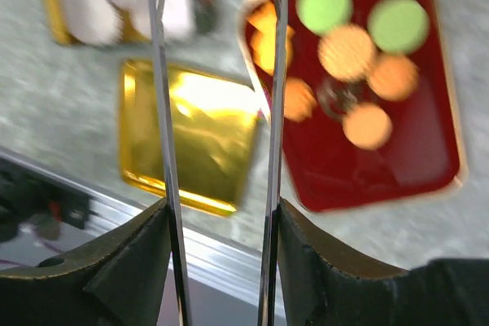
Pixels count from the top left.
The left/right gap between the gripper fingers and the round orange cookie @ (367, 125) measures 138 millimeters right.
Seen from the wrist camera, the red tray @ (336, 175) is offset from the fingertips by 119 millimeters right.
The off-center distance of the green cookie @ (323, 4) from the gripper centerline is 85 millimeters right.
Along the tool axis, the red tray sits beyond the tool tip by 142 millimeters.
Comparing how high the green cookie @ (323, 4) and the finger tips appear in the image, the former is higher.
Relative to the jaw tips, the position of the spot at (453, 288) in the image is lower.
